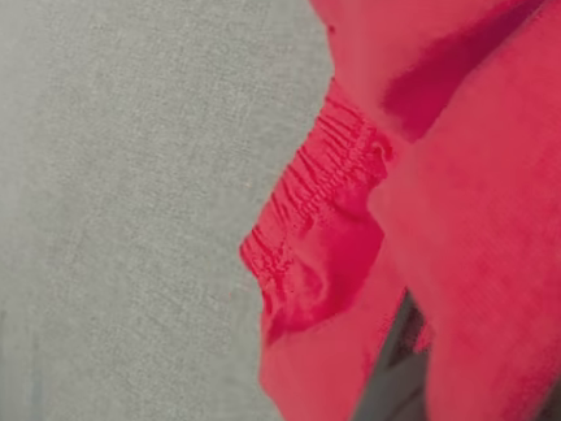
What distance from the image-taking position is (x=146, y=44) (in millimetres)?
349

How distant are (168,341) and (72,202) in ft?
0.383

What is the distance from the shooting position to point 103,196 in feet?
1.154

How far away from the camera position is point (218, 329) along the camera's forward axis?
0.882ft

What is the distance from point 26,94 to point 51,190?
0.272 feet

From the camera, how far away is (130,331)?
316 millimetres

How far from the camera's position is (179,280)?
0.292 metres

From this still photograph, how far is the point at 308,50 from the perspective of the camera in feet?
0.840

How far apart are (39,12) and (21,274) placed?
16.8 centimetres

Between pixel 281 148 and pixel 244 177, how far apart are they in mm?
22

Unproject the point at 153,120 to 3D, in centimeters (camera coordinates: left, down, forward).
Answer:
(5.7, -4.3, 32.9)

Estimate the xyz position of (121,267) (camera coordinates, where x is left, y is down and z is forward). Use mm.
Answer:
(71, 26, 329)

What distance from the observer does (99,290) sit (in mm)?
341

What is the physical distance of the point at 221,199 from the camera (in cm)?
28.0

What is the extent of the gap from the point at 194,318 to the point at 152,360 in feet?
0.107

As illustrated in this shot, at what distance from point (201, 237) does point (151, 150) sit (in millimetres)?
63

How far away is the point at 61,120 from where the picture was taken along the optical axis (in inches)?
15.71

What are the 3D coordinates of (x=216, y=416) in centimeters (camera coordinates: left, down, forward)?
(2.3, 8.0, 26.4)
